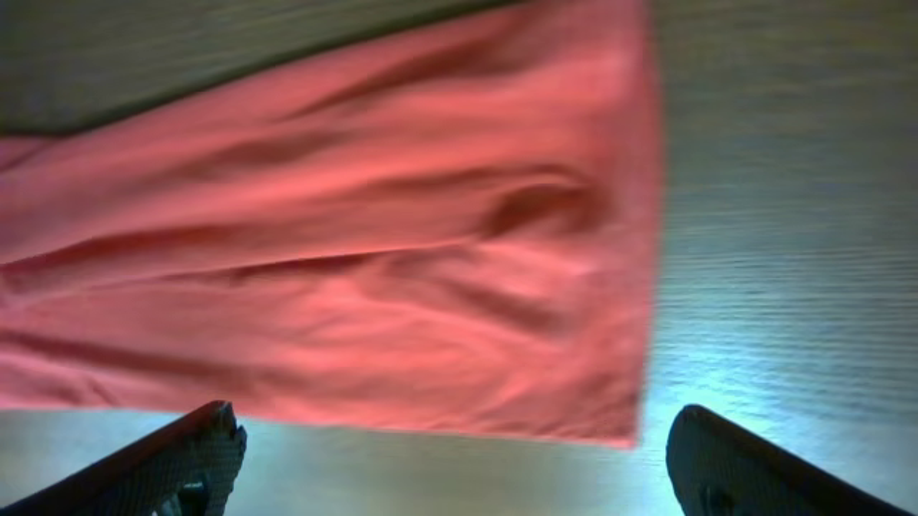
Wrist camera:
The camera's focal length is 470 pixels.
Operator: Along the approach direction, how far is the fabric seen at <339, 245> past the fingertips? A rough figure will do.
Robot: 0.14 m
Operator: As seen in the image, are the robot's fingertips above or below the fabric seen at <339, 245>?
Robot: below
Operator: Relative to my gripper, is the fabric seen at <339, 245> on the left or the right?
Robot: left
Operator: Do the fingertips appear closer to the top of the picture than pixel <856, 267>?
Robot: no
